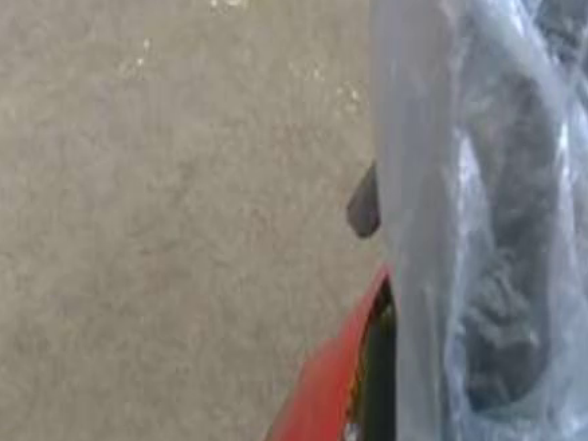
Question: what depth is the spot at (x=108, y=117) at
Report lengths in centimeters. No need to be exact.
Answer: I'd say 52 cm.

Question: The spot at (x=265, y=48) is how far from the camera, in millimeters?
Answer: Somewhere near 599 mm.

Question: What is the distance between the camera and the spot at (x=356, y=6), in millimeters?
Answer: 654 mm.

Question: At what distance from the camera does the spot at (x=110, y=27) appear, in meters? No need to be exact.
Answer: Around 0.57 m.

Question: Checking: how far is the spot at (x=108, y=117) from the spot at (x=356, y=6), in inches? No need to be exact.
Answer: I get 10 in.

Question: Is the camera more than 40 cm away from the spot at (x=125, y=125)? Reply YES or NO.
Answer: YES

